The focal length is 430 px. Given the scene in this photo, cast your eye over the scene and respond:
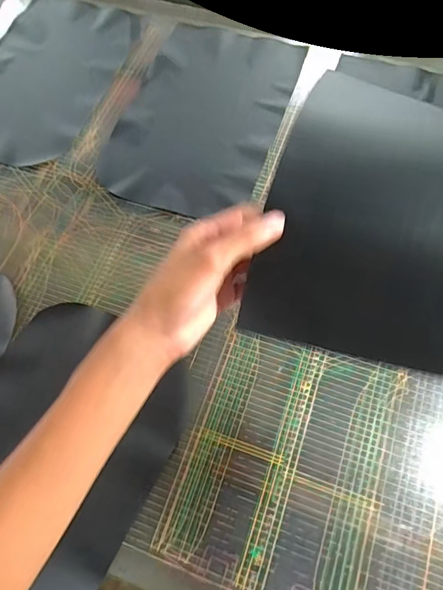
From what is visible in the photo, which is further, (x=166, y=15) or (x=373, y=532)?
(x=166, y=15)

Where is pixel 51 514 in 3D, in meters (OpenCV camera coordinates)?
(-0.120, 0.155, 0.299)

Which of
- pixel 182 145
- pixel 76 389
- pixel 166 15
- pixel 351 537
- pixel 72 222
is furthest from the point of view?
pixel 166 15

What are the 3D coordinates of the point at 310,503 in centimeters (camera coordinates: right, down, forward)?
(12.4, 29.2, 59.4)

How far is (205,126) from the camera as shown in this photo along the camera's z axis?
938mm

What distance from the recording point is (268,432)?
25.04 inches

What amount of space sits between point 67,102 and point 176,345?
838 mm

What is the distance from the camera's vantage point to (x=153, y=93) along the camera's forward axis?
37.34 inches

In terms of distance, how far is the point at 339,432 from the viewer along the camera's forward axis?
2.062 ft

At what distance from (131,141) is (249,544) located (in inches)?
30.20

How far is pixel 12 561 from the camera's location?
28.6 cm

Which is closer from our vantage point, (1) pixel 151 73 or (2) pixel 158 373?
(2) pixel 158 373

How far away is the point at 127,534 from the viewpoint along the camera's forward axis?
1.937 feet

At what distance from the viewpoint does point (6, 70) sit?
39.41 inches

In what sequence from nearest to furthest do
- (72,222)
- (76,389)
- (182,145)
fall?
(76,389), (72,222), (182,145)

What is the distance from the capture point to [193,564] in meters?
0.572

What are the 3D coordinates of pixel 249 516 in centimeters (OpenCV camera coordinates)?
(3.9, 30.8, 59.2)

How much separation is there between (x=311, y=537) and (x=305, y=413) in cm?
16.4

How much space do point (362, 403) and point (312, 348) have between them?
110 millimetres

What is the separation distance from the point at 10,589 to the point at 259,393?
1.397 ft

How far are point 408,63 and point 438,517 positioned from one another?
0.891m

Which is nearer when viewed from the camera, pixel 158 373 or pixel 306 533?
pixel 158 373

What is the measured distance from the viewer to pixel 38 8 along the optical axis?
3.734ft
